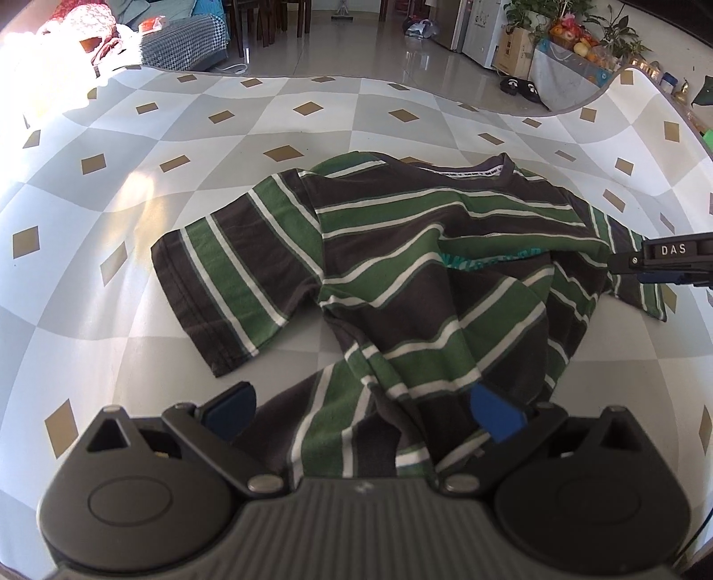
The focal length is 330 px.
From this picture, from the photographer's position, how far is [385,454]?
0.540ft

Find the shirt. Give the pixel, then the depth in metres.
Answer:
[428, 268], 0.229 metres

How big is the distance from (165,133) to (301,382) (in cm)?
54.4

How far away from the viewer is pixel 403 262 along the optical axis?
9.67 inches

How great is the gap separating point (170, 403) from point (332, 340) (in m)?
0.128

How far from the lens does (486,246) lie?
28.1cm

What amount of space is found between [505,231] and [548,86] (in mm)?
1906

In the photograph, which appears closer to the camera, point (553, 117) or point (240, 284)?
point (240, 284)

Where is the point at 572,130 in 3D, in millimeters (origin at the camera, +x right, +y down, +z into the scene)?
(521, -445, 622)

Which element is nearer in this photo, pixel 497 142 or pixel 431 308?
pixel 431 308

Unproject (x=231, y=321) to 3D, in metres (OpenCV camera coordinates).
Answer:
(-0.098, 0.010, 0.235)

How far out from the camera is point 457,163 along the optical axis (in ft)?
1.416

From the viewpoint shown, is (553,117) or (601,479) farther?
(553,117)

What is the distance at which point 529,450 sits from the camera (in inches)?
2.64

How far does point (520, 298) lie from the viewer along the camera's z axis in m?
0.235

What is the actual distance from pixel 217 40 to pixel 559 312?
2096 mm

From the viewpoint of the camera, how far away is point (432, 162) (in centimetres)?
42.7

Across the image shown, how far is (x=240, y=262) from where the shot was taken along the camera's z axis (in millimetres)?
269
